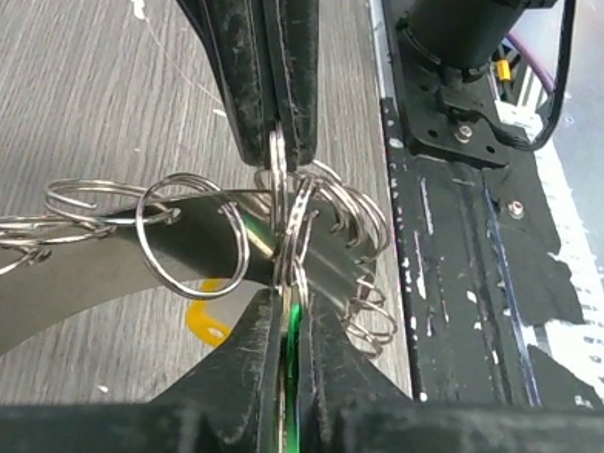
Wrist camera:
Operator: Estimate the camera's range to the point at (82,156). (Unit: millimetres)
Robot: about 272 mm
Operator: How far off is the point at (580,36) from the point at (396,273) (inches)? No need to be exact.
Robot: about 14 in
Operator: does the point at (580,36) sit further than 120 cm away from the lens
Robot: no
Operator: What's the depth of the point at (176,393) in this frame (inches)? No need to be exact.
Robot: about 3 in
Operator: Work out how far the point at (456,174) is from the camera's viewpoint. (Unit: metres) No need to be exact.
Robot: about 0.36 m
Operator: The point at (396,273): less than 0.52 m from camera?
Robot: yes
